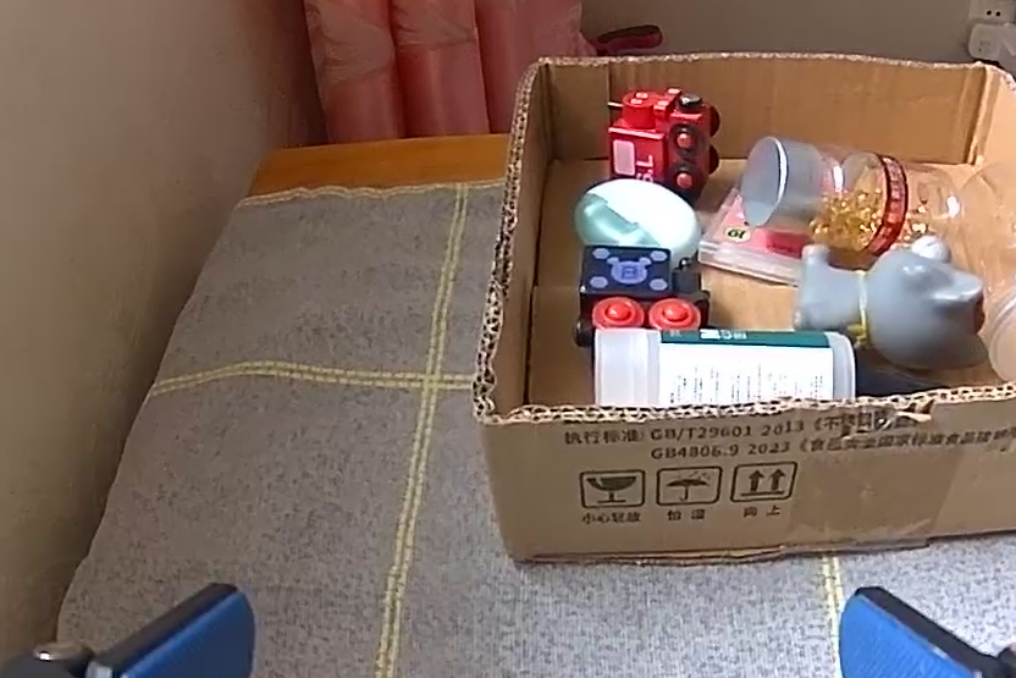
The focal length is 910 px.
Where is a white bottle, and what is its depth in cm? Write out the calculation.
Position in the image: (641, 365)
Endpoints: (595, 367), (854, 367)
Size in pixels = 854 - 595 = 259 px
Actual size ≈ 8.3 cm
Distance from the camera = focal length × actual size / size in pixels = 910 × 8.3 / 259 = 29.2 cm
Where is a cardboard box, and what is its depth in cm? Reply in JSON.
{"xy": [587, 481], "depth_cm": 28.5}
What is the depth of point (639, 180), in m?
0.435
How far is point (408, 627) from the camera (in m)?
0.307
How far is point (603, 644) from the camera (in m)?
0.299
